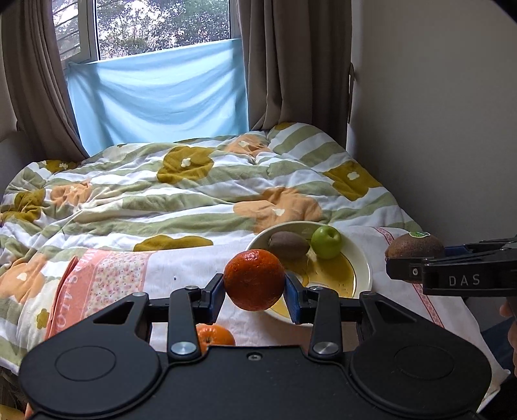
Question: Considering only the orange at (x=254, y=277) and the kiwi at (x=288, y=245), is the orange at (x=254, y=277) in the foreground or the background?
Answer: the foreground

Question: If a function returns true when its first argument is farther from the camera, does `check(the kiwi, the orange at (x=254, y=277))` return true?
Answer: yes

